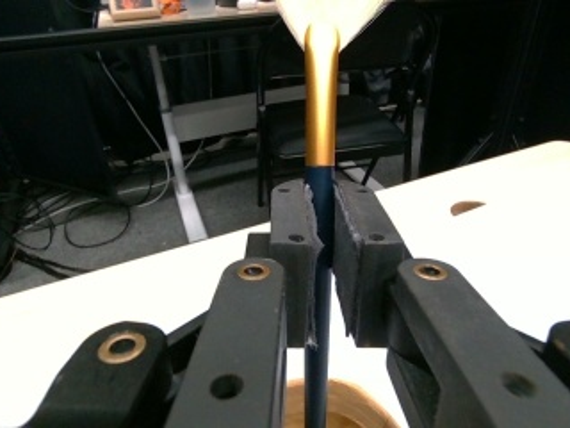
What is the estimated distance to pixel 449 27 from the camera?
1127 mm

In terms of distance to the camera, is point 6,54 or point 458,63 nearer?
point 6,54

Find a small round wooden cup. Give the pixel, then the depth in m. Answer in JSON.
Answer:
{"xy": [344, 403], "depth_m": 0.138}

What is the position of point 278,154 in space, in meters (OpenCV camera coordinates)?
(-0.016, -0.157, 1.020)

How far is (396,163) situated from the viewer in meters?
1.63

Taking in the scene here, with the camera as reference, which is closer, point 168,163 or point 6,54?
point 6,54

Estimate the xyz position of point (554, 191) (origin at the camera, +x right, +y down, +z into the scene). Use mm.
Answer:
(265, -22, 370)

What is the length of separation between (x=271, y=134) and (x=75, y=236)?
843mm

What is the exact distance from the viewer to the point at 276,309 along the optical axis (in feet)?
0.21

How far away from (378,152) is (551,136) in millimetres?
579

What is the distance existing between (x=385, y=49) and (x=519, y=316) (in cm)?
84.9

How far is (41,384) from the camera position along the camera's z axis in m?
0.24

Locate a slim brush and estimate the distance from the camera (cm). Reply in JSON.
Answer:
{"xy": [319, 98], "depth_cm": 9.8}

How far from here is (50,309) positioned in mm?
298

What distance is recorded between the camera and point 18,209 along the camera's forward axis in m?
1.49

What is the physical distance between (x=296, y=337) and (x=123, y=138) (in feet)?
5.70

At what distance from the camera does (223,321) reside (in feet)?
0.20

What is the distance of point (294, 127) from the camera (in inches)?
43.46

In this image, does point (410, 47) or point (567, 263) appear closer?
point (567, 263)
